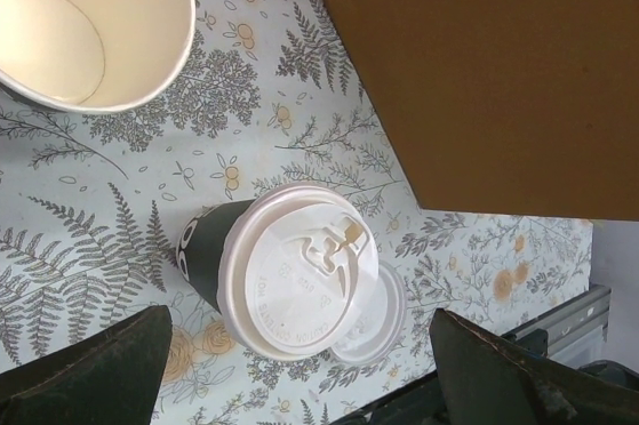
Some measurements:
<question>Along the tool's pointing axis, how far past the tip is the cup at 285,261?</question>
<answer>5.6 cm</answer>
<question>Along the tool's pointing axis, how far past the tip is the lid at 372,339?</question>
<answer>12.4 cm</answer>
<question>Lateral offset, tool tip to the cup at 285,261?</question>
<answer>Left 0.9 cm</answer>
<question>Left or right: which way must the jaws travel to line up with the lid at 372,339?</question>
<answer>Right</answer>
